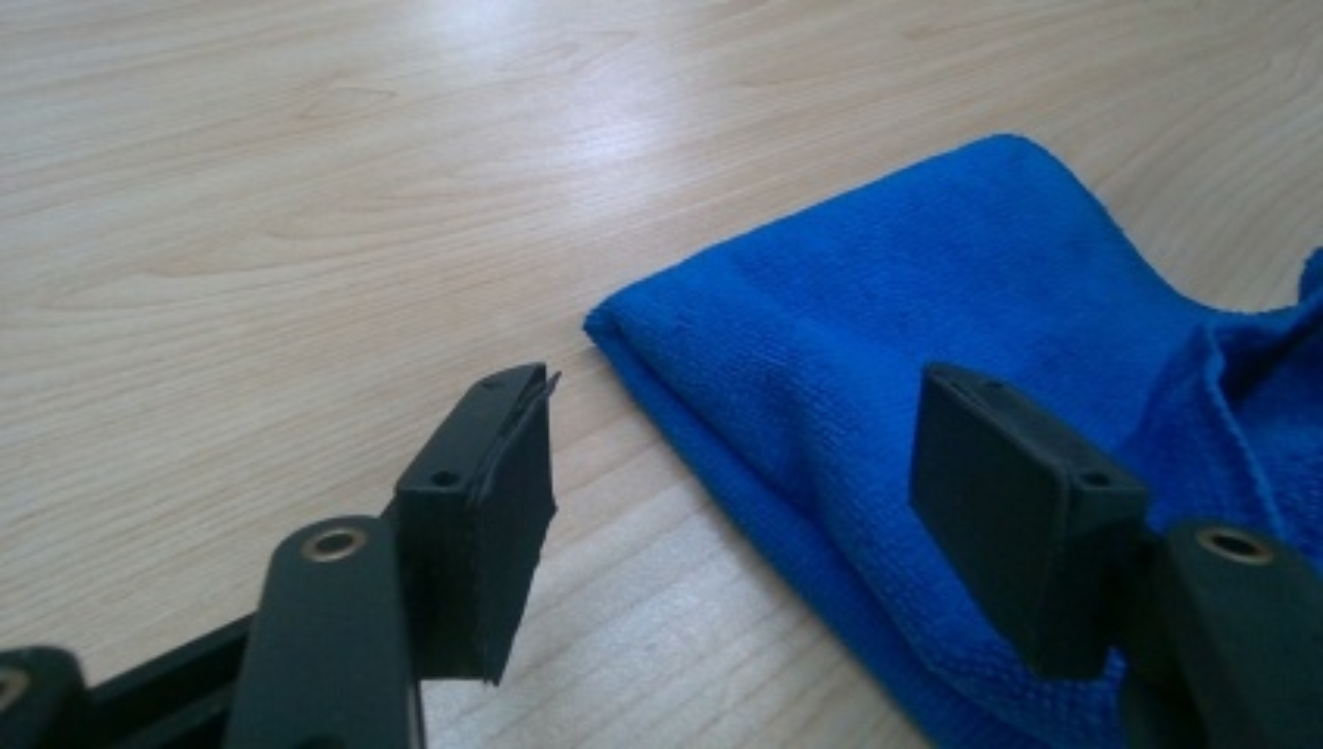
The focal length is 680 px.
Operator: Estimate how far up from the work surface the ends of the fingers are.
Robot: 4.3 cm
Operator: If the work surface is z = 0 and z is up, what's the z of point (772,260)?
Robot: 2.3 cm
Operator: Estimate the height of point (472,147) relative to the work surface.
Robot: 0.0 cm
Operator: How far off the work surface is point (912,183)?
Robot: 2.6 cm
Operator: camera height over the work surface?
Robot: 13.7 cm
